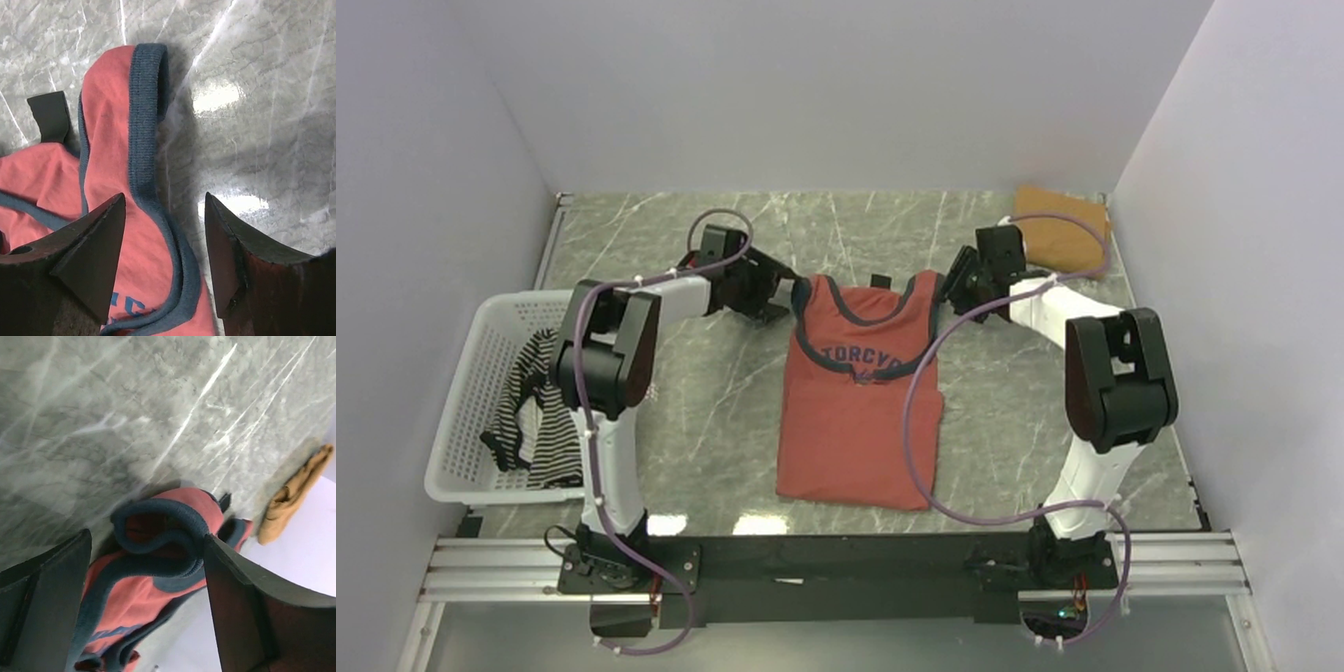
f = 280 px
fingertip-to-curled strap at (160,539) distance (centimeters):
1.1
